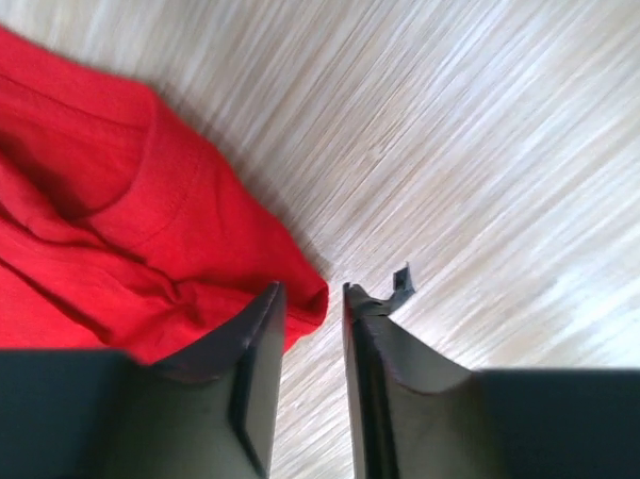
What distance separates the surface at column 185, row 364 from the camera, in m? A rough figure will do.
Maybe 0.08 metres.
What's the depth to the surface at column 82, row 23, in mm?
Depth: 137 millimetres.
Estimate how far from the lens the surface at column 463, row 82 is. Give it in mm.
Approximately 136 millimetres.
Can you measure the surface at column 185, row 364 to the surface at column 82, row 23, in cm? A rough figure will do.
13 centimetres or so.
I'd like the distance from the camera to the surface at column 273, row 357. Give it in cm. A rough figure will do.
11 centimetres, roughly.
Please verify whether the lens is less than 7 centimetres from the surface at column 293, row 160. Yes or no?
No.
